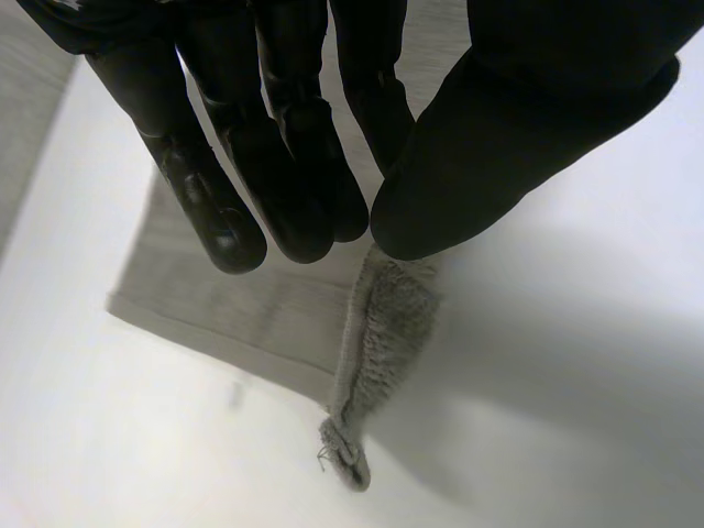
[request] I'd like to know the distance between point (273, 479) and point (613, 164). In meters, please. Tell me briefly.
[reply] Looks like 0.345 m.
[request] hey which is further back, point (216, 416) or point (406, 501)
Answer in a sentence.
[reply] Point (216, 416) is the more distant one.
[request] Depth-wise, which is further back, point (273, 479) or point (190, 369)? Tell me briefly.
[reply] Probably point (190, 369).
[request] camera to point (623, 493) distance pls
In meters, please. Answer in a sentence.
[reply] Its depth is about 0.244 m.
[request] Is point (457, 275) nearer than 0.4 m to the camera or not?
[reply] Yes.
[request] So how far away from us is point (613, 164) in this picture? In meters, please. Answer in a sentence.
[reply] Point (613, 164) sits about 0.284 m away.
